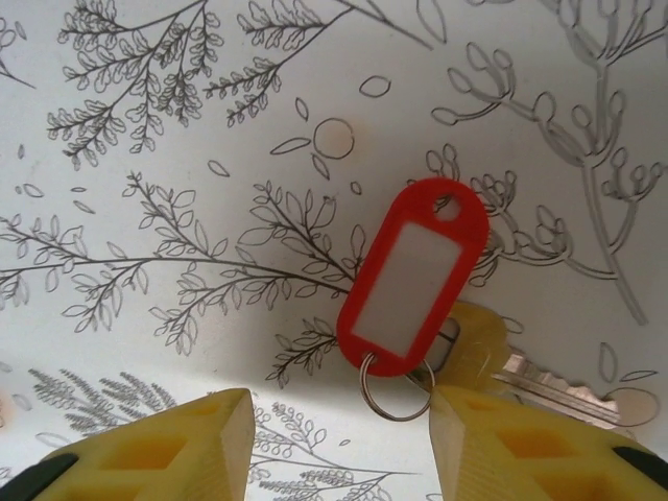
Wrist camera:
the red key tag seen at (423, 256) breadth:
2.2 centimeters.
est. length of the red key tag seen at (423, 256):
4.5 centimeters.
